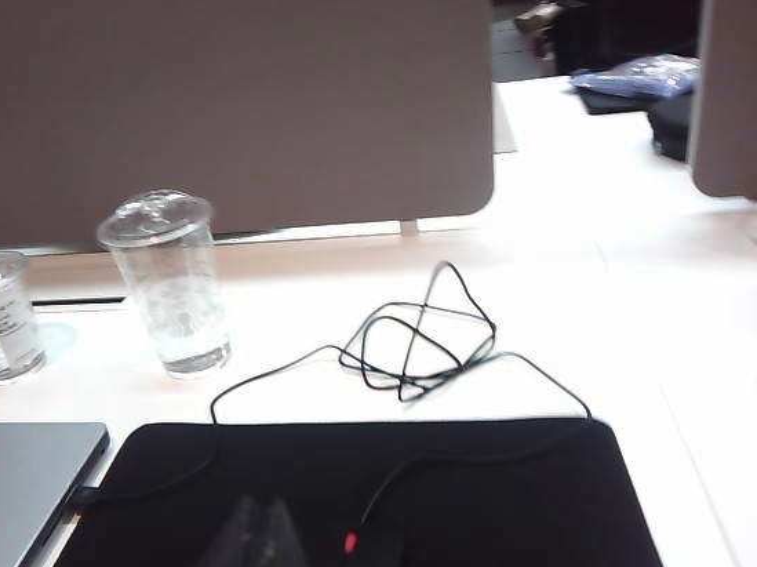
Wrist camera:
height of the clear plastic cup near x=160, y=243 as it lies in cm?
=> 14.9 centimeters
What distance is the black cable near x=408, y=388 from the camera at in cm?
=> 50.6 centimeters
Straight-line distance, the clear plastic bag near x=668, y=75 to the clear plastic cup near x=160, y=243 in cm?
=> 92.5 centimeters
